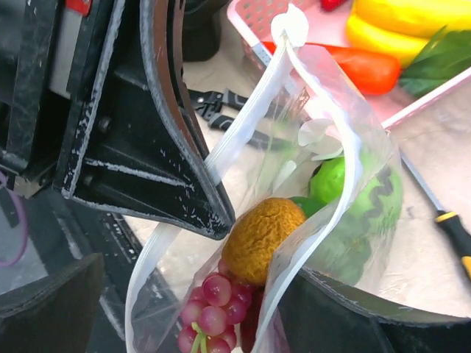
**Question:** Left or right: where is the screwdriver @ (x=469, y=254) relative to the jaws?
**Answer:** The screwdriver @ (x=469, y=254)? right.

**Question:** gap between jaw tips and the banana @ (x=425, y=22)? A rough figure will do.
**Answer:** 14 inches, roughly.

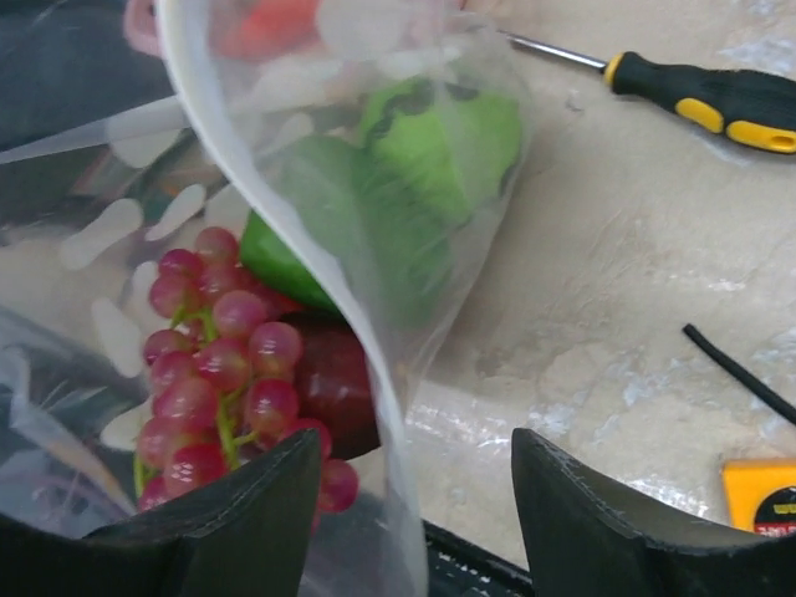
**Question:** Left or right: where is the black strip relative to the jaws?
**Answer:** The black strip? right.

**Question:** gap between jaw tips and the yellow-black screwdriver? A rough figure will do.
**Answer:** 8 inches, roughly.

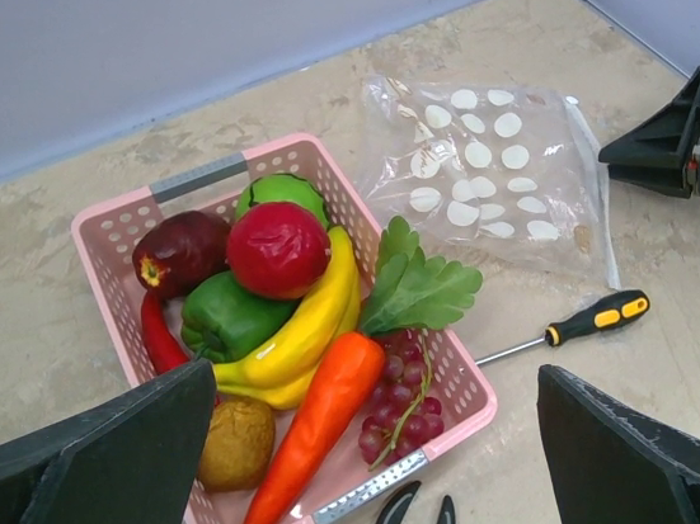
**Question:** Left or right: where is the yellow-handled screwdriver relative to the jaws?
**Answer:** The yellow-handled screwdriver? right.

**Question:** gap between jaw tips and the pink basket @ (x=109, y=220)? A rough figure will do.
**Answer:** 15 inches, roughly.

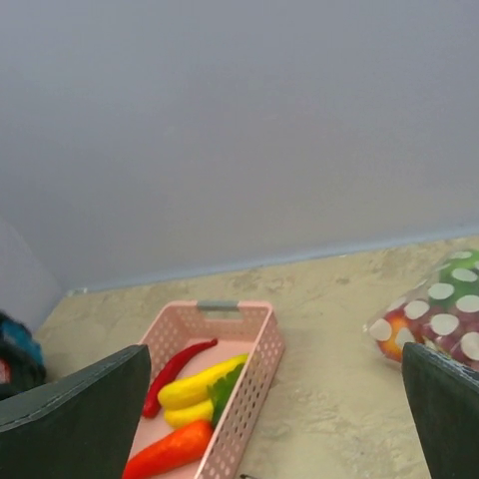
**Question:** Left or right: where is the zip-top bag @ (x=467, y=317) relative to the jaws?
**Answer:** The zip-top bag @ (x=467, y=317)? right.

